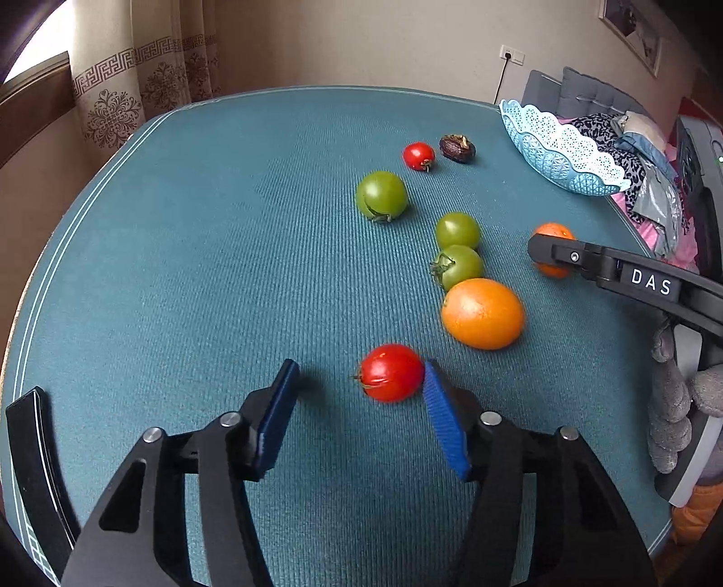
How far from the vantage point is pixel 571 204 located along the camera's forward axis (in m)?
0.25

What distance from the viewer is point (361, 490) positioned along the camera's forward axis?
0.10 metres

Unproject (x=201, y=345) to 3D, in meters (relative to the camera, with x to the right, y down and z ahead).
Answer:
(-0.083, 0.026, 0.129)

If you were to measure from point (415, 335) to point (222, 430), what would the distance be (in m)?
0.11

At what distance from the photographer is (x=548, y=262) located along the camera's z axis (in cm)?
13.8

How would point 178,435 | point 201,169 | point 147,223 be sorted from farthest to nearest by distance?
1. point 201,169
2. point 147,223
3. point 178,435

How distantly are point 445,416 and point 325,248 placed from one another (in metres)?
0.12

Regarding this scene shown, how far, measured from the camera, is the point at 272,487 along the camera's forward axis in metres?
0.10

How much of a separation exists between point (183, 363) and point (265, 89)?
0.53m

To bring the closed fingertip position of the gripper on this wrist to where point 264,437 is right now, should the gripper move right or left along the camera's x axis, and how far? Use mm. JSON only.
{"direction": "left", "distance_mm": 27}

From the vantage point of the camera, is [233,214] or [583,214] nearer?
[233,214]

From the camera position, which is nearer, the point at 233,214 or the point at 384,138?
the point at 233,214

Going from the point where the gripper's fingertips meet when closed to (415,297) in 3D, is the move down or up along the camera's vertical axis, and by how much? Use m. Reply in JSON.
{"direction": "up", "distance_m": 0.034}

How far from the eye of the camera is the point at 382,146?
0.26m

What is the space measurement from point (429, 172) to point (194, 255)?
8.37 inches

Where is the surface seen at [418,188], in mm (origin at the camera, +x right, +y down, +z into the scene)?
(52, -92, 221)

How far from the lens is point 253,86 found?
101.1 centimetres

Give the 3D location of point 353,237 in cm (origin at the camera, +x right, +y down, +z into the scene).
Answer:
(-0.3, -3.8, 18.0)

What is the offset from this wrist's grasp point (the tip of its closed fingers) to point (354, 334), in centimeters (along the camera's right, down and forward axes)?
(-0.2, -1.5, 1.2)

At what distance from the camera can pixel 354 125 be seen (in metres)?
0.29

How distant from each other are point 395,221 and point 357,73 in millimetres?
1373

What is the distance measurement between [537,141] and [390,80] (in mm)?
1300

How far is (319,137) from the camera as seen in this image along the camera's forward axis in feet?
0.86

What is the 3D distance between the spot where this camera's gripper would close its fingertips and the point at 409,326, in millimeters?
38

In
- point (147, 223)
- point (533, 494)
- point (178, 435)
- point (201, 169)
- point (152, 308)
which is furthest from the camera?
point (201, 169)

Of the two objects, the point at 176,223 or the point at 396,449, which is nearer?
the point at 396,449

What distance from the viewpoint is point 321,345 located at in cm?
13.7
